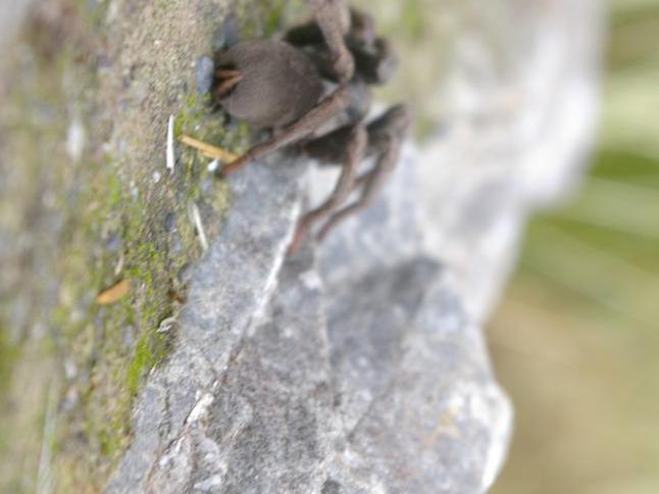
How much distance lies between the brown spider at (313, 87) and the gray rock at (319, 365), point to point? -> ~0.038 metres
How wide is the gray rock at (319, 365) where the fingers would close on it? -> ~0.046 metres
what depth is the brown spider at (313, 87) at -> ~0.197 metres
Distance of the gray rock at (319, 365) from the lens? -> ~0.187 metres
